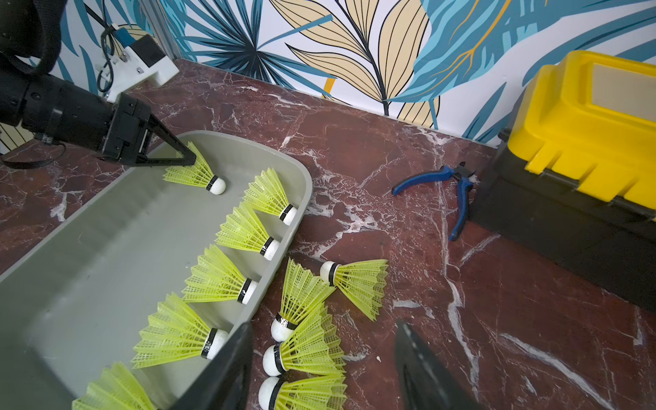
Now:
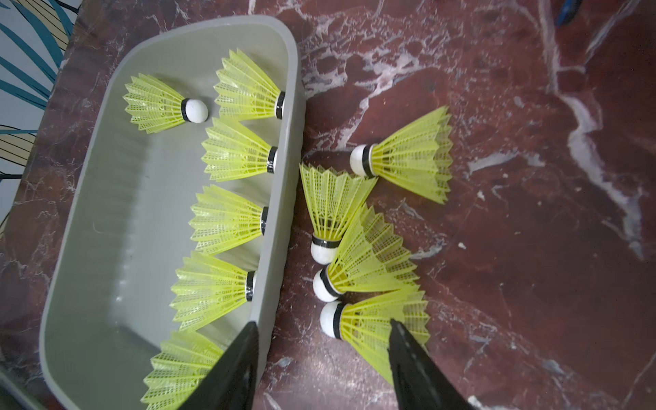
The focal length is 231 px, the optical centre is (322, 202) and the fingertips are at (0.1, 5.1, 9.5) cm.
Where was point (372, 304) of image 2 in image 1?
[308, 382]
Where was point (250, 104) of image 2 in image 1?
[266, 203]
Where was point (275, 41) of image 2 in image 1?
[298, 175]
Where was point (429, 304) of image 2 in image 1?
[347, 401]
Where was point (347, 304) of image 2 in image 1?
[285, 382]
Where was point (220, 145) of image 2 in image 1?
[238, 221]
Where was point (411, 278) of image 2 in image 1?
[341, 370]
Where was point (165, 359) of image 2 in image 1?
[100, 387]
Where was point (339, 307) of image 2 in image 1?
[279, 382]
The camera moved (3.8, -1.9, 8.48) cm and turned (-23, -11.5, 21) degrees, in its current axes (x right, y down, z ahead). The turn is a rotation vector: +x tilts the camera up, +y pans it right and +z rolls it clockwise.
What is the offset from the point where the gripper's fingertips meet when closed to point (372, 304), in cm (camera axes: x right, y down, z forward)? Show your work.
Same point in image 1: (308, 382)
Lens distortion: small, but non-square pixels can throw off triangulation
Depth: about 16.1 cm
Right of the camera: about 3.5 cm
Down from the camera: about 6.7 cm
From the fingertips = (right, down, depth) - fingertips = (3.5, 6.7, 16.1) - (0.1, 5.1, 9.5) = (3.4, 1.6, 6.6) cm
Would closing now pinch that exact spot? no
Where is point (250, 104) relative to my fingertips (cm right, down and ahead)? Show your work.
Same point in image 1: (266, 203)
Lens distortion: small
Corrected for the turn = (266, 203) rotated by (23, 11.5, -21) degrees = (298, 122)
Disparity in x = 298 - 250 = 48 px
Pixels from centre = 298 - 322 = -24 px
Depth = (focal length * move right - pixels from centre * move ahead) / disparity = (231 * 3.8 - (-24) * 8.48) / 48 = (877.8 - (-203.52)) / 48 = 1081.32 / 48 = 22.5 cm
Right of the camera: about -7.0 cm
Down from the camera: about -8.9 cm
From the fingertips = (right, down, depth) - fingertips = (-7.0, -8.9, 22.5) - (0.1, 5.1, 9.5) = (-7.1, -14.0, 13.0) cm
Would closing now pinch that exact spot? no
